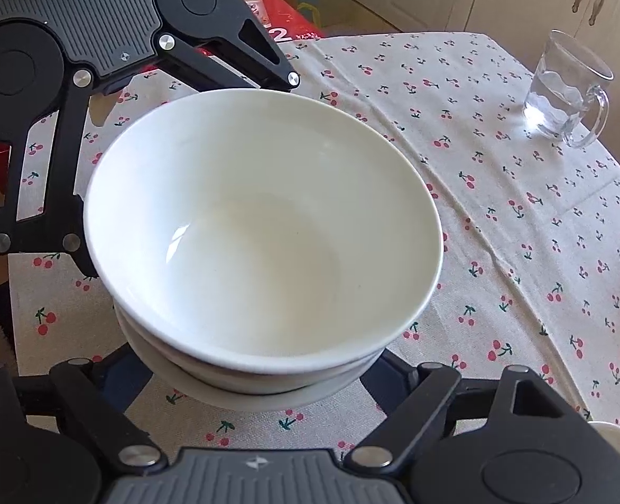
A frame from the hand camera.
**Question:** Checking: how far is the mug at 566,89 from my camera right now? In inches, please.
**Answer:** 11.8

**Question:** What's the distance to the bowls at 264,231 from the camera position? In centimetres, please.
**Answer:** 14.0

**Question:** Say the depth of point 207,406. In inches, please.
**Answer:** 6.9

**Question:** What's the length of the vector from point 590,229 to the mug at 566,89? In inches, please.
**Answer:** 5.3

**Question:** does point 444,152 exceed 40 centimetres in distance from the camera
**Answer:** No

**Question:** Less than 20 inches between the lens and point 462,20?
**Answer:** No

